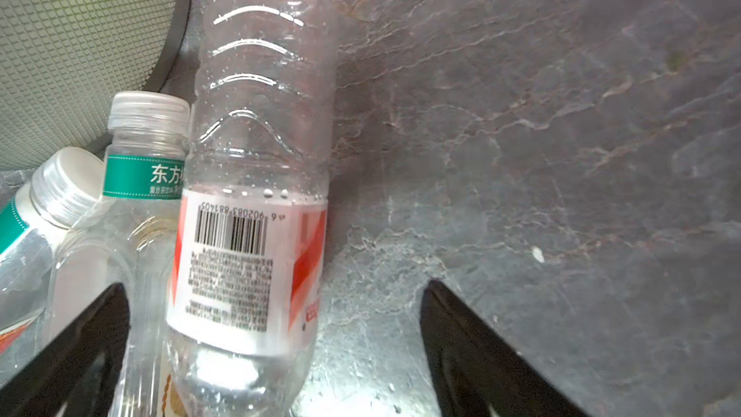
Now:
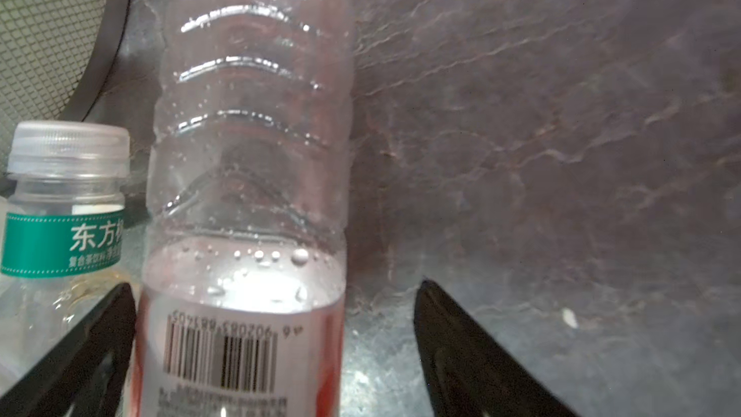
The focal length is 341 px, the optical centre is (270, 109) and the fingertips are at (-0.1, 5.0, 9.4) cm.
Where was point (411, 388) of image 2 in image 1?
[406, 309]
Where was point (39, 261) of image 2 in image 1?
[130, 187]
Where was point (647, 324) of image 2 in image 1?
[603, 260]
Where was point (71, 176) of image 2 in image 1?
[151, 130]
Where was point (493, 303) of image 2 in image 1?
[473, 241]
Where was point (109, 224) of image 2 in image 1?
[176, 168]
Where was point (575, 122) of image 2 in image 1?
[543, 97]
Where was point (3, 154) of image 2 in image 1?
[97, 121]
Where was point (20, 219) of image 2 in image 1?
[118, 157]
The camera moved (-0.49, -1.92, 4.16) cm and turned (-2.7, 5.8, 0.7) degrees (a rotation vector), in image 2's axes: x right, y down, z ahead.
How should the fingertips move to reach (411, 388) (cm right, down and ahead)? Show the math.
Match in image 1: (406, 309)
Lens distortion: small
Without the rotation = (406, 309) rotated by (2.7, -5.8, -0.7) degrees = (367, 280)
Shift in y = 280 − 388 = -108 px
Pixels from centre = 280 − 109 = 171 px
Depth = (focal length × move down − pixels from centre × move ahead) / shift = (341 × (-1.92) − 171 × 4.16) / (-108) = (-654.72 − 711.36) / (-108) = -1366.08 / (-108) = 12.6 cm
Right of the camera ≈ 5.3 cm
Down from the camera ≈ 9.7 cm
From the fingertips = (right, down, depth) − fingertips = (5.3, 9.7, 12.6) − (-0.1, 5.0, 9.4) = (5.4, 4.7, 3.2) cm
Between the fingers? no
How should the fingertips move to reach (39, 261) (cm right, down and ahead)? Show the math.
Match in image 1: (130, 187)
Lens distortion: small
Without the rotation = (130, 187) rotated by (2.7, -5.8, -0.7) degrees = (90, 176)
Shift in y = 176 − 261 = -85 px
Pixels from centre = 176 − 109 = 67 px
Depth = (focal length × move down − pixels from centre × move ahead) / shift = (341 × (-1.92) − 67 × 4.16) / (-85) = (-654.72 − 278.72) / (-85) = -933.44 / (-85) = 11.0 cm
Right of the camera ≈ -7.5 cm
Down from the camera ≈ 4.6 cm
From the fingertips = (right, down, depth) − fingertips = (-7.5, 4.6, 11.0) − (-0.1, 5.0, 9.4) = (-7.4, -0.4, 1.6) cm
Between the fingers? no
